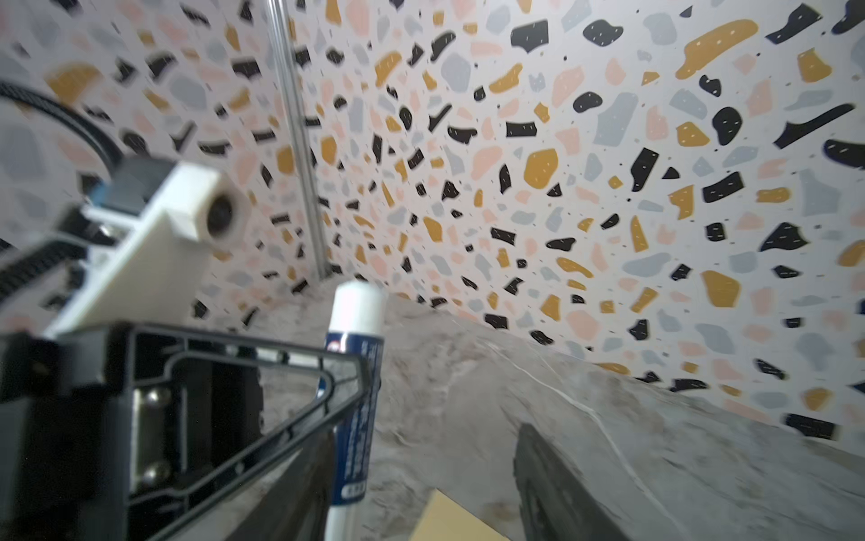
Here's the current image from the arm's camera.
Query: Which way is the blue-labelled white glue stick, left or right of the gripper jaws? Answer in a sentence.
Result: I'd say left.
Query: What forward advance puts the fingertips level with the blue-labelled white glue stick? In centimeters, please. Tell me briefly.
Result: Close to 3.3 cm.
Query: Along the gripper frame's vertical axis, how far is the blue-labelled white glue stick from where the gripper points? In centimeters, please. Answer in a sentence.
Result: Jog 1.2 cm up.
